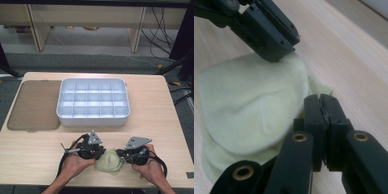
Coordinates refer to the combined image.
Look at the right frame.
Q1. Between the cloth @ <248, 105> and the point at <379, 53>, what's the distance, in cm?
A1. about 12.8 centimeters

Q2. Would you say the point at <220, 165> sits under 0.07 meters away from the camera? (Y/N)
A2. N

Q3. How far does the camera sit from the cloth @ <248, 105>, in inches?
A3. about 5.1 inches

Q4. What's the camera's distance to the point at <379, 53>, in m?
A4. about 0.162 meters

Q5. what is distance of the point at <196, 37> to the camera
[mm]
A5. about 185 millimeters

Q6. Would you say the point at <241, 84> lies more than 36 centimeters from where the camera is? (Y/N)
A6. N

